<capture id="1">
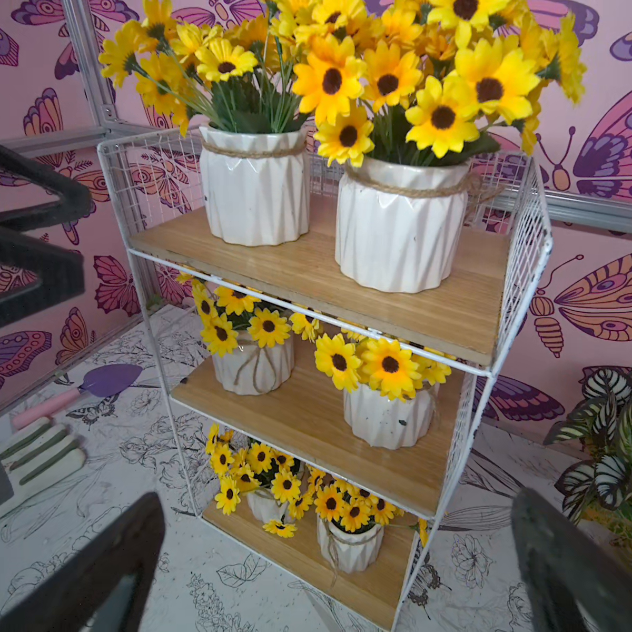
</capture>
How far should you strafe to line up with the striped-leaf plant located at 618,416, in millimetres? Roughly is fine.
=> Right 295mm
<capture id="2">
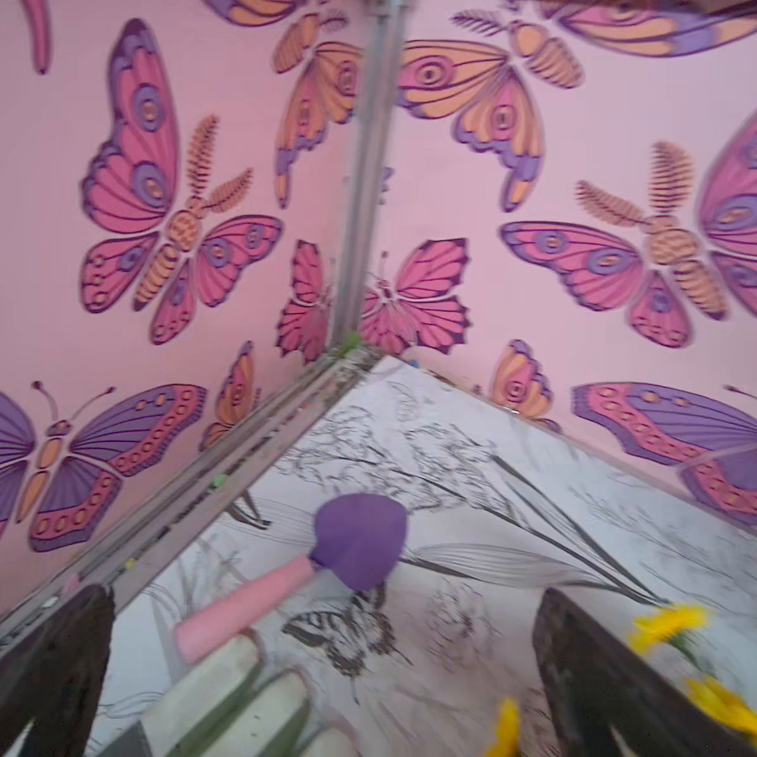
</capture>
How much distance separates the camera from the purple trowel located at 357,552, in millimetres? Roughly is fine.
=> Around 350mm
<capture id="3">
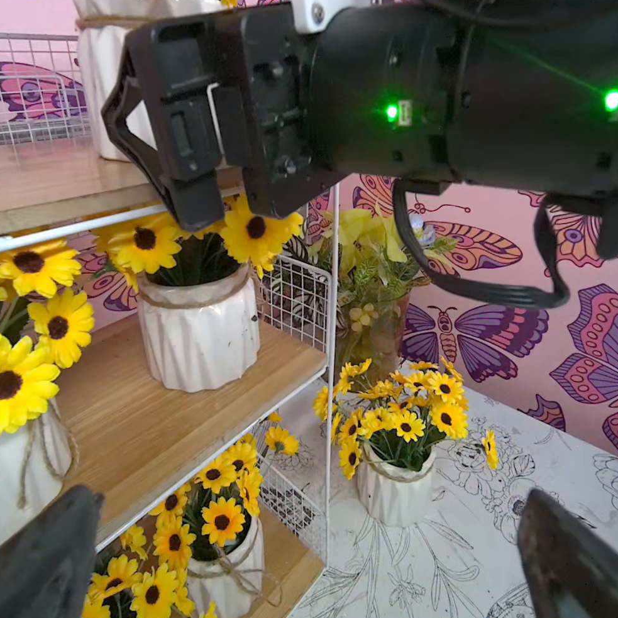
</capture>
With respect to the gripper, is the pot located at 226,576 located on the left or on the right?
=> Left
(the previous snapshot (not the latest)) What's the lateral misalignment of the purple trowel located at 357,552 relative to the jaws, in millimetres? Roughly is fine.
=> Right 26mm
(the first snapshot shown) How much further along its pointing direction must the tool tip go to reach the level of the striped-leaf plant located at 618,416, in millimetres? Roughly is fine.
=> Around 229mm
